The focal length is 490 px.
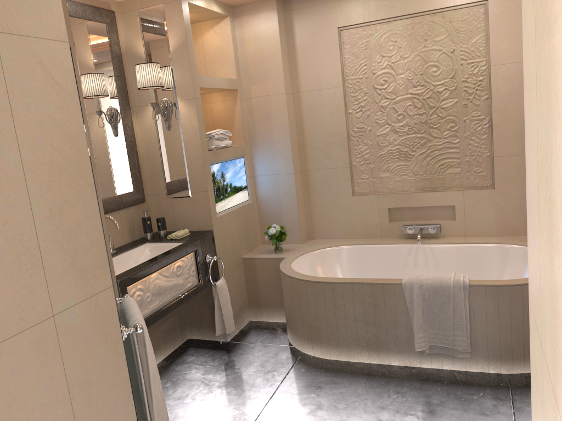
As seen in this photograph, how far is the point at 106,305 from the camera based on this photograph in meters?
1.29

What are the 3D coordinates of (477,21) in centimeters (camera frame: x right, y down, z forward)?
(138, -133, 342)

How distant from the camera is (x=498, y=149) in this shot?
351cm

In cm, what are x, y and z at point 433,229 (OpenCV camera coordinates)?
(116, 15, 371)

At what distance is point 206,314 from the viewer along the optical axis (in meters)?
3.64

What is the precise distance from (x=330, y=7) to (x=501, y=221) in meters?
2.08

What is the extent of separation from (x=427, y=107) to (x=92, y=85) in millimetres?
2368

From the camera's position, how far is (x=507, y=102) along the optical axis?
3.43 metres

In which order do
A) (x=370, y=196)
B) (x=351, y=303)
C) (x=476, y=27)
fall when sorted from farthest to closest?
(x=370, y=196)
(x=476, y=27)
(x=351, y=303)

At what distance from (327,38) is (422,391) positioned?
8.63 feet

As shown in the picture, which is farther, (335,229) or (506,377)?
(335,229)

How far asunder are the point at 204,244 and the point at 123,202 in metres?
0.61

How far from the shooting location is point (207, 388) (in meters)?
2.98

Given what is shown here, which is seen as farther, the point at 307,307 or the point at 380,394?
the point at 307,307

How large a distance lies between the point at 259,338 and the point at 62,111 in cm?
273

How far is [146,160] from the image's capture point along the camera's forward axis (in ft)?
11.7

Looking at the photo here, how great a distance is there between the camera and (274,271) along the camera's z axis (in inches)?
149

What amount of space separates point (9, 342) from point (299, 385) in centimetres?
214

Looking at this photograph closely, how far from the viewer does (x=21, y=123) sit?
1.07 metres

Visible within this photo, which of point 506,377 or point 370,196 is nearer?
point 506,377

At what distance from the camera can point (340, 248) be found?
12.8ft

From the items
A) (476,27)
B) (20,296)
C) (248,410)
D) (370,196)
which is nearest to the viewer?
(20,296)

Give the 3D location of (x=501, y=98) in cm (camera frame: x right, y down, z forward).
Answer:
(156, -79, 344)
